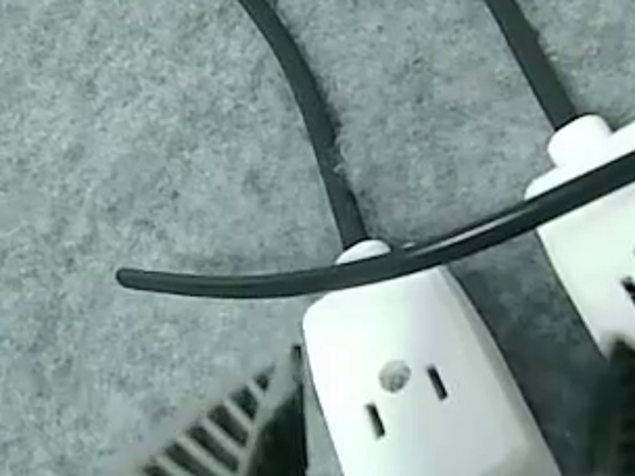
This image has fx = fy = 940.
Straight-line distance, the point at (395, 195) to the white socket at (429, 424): 6 centimetres.
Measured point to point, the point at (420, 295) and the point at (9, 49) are 16 centimetres apart.
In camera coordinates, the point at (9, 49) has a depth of 27 centimetres.
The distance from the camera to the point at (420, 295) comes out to 16 centimetres.
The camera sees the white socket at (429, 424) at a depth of 15 centimetres.
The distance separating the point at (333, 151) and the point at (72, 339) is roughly 8 centimetres.
